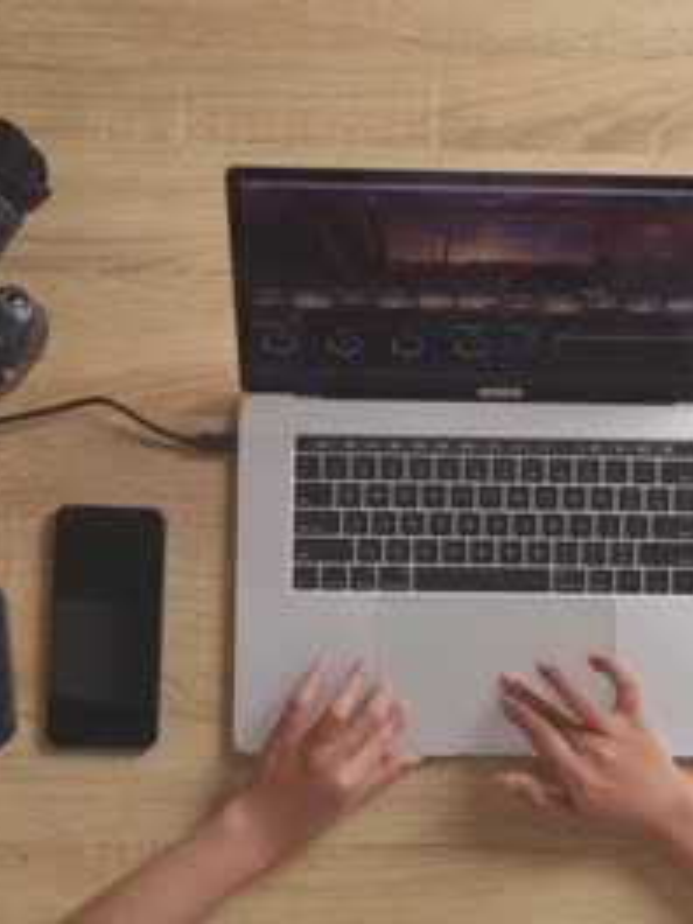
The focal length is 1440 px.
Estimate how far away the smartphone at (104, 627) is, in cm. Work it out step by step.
Opposite edges: (107, 505), (100, 750)
Real size across the view ≈ 16.9 cm
Apparent size = √((107 - 100)² + (750 - 505)²) = 245 px
Distance = focal length · real size / apparent size = 1440 · 16.9 / 245 = 99.3 cm
